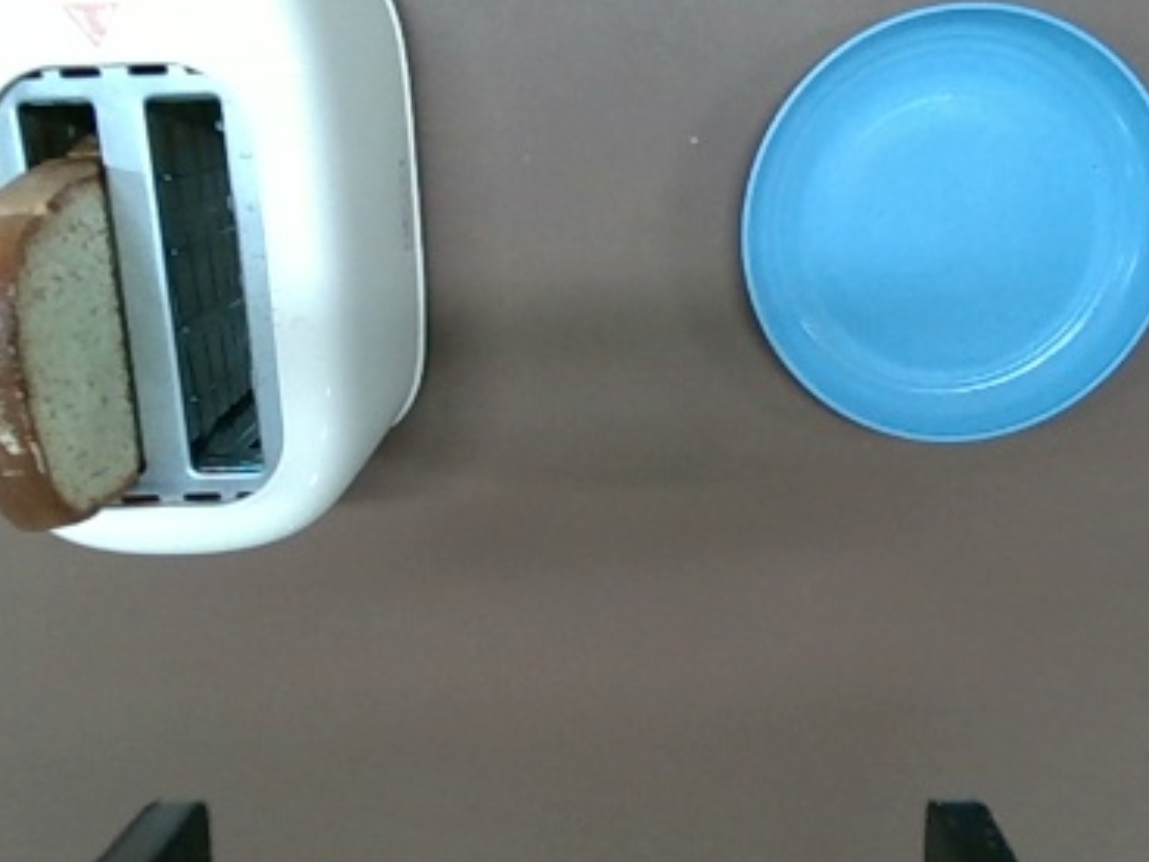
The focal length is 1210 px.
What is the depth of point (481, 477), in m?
0.593
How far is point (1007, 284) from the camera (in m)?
0.567
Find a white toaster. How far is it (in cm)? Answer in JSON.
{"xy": [312, 172], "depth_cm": 40.3}
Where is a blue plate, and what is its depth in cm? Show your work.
Location: (963, 219)
Endpoints: (960, 4), (960, 440)
Size in pixels = 440 - 4 = 436 px
True size ≈ 19.8 cm
Distance = focal length * true size / size in pixels = 1210 * 19.8 / 436 = 54.9 cm
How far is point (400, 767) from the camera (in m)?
0.633
